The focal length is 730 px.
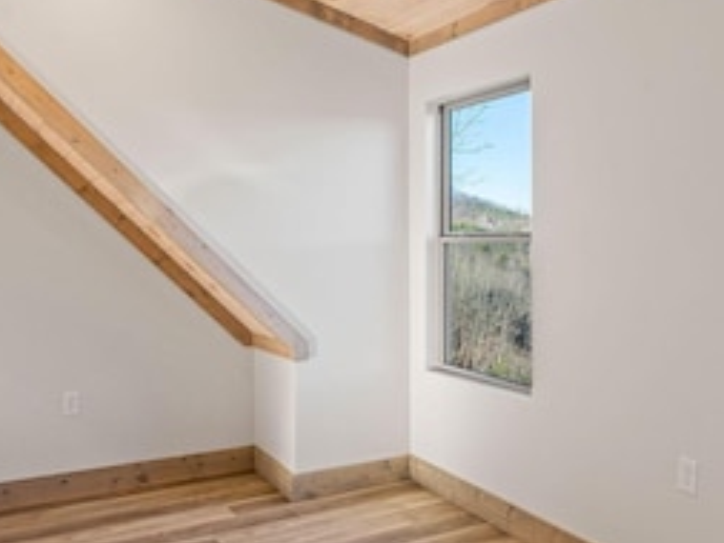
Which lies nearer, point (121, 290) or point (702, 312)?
point (702, 312)

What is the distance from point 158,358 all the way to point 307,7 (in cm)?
194

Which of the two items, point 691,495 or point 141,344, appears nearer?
point 691,495

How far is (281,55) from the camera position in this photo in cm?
332

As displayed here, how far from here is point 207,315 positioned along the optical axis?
4024mm

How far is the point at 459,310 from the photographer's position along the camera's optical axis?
3.66m

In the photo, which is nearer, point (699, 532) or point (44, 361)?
point (699, 532)

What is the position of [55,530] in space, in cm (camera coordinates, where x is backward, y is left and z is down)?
(-332, 133, 113)

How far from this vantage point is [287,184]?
3.40m

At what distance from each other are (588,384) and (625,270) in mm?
470

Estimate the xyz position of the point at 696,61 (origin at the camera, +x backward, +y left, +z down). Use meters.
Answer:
(-2.26, -1.07, -0.67)

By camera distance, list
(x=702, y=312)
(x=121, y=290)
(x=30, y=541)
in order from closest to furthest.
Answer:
1. (x=702, y=312)
2. (x=30, y=541)
3. (x=121, y=290)

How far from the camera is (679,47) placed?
2.31 meters

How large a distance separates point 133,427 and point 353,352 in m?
1.21

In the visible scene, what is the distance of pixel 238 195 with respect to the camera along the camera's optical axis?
3262mm

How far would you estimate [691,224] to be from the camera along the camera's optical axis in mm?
2303

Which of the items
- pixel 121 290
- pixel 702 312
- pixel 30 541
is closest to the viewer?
pixel 702 312

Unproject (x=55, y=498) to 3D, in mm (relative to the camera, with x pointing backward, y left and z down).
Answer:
(-3657, 1474, 1095)

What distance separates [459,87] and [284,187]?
3.09 ft

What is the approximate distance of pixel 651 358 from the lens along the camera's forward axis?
2.47 m

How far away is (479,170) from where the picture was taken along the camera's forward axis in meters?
3.50

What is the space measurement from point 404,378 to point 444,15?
1.83 meters

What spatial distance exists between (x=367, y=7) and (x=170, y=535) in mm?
2518
